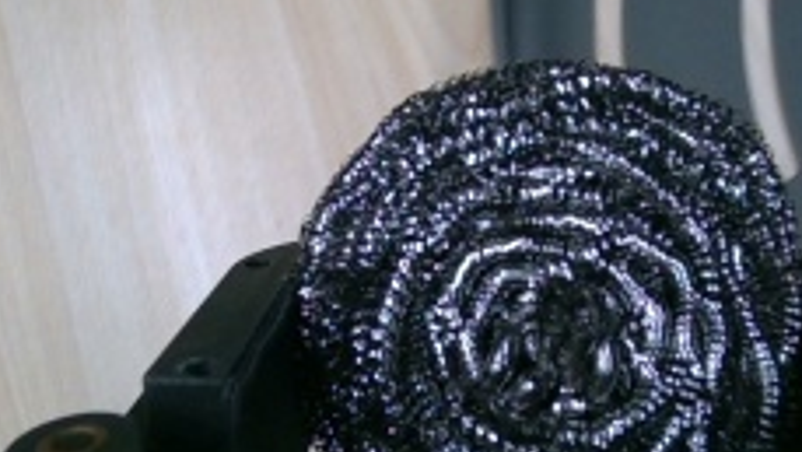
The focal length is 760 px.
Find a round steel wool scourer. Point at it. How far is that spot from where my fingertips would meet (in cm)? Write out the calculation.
Where the fingertips would meet: pixel (514, 282), depth ≈ 11.2 cm
Round steel wool scourer: pixel (551, 264), depth ≈ 6.6 cm
Forward = object depth - fingertip depth = 6.6 - 11.2 = -4.6 cm
Right of the fingertips ≈ 0.0 cm
Down from the fingertips ≈ -0.4 cm
Straight-line distance = √(forward² + right² + down²) = √((-4.6)² + 0.0² + (-0.4)²) = 4.6 cm
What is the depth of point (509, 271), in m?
0.067
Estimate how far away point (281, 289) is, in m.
0.080
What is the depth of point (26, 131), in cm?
22.3
